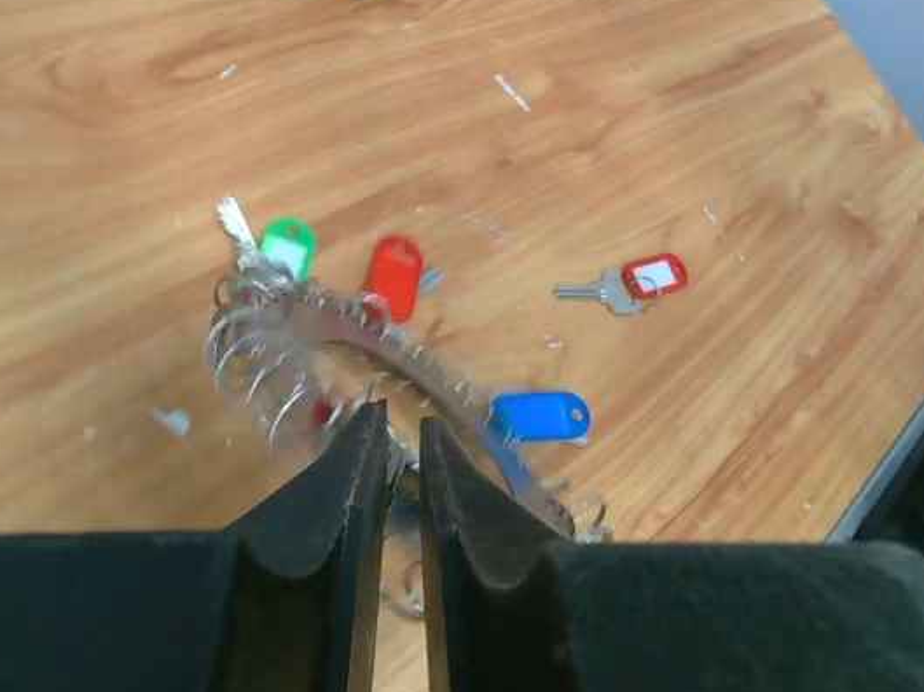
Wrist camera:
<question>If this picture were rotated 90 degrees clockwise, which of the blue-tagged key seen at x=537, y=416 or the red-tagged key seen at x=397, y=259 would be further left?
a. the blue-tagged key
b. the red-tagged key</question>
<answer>a</answer>
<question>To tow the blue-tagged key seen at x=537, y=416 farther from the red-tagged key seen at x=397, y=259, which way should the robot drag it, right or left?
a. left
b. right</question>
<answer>b</answer>
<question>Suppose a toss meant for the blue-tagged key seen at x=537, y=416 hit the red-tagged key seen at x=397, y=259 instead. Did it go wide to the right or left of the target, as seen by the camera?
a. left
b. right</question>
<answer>a</answer>
